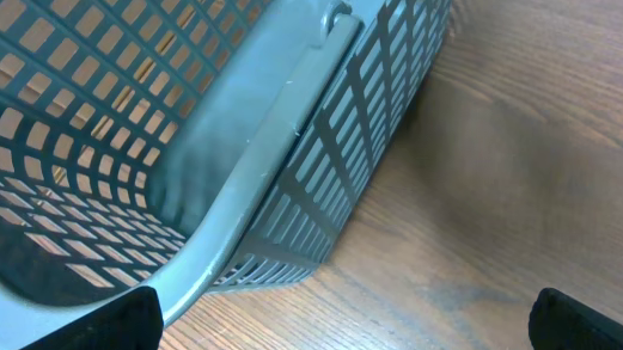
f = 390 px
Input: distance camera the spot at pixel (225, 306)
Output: The depth is 16.3 in.
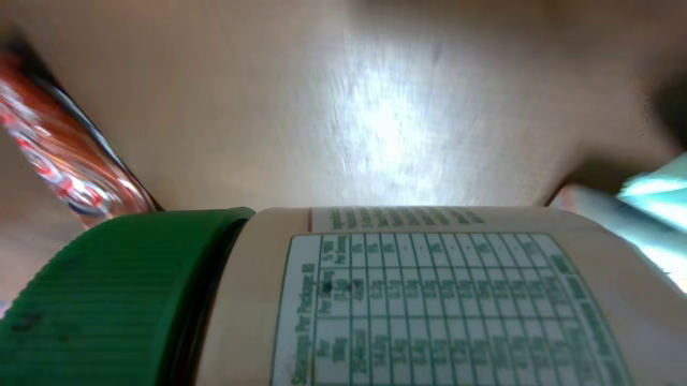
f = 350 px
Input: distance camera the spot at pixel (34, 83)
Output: The depth is 7.4 in.
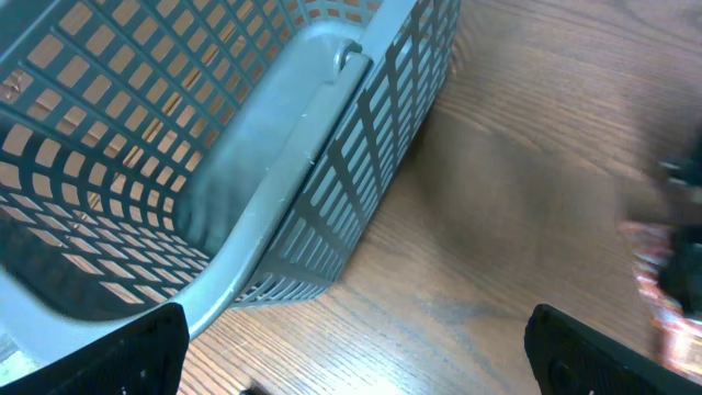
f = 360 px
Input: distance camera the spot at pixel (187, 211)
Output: The depth is 17.3 in.
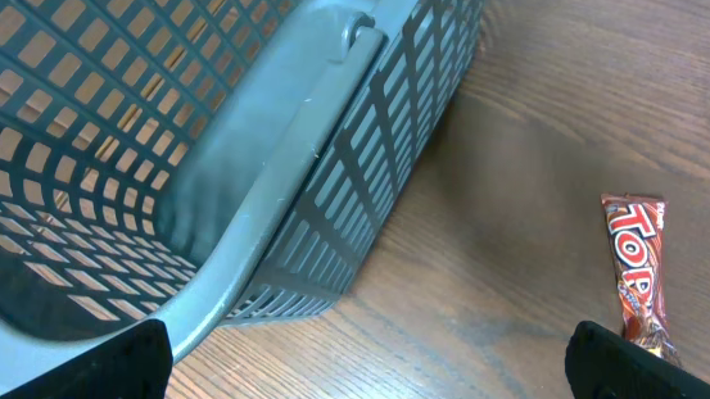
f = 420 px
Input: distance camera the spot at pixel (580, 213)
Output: The depth is 14.9 in.
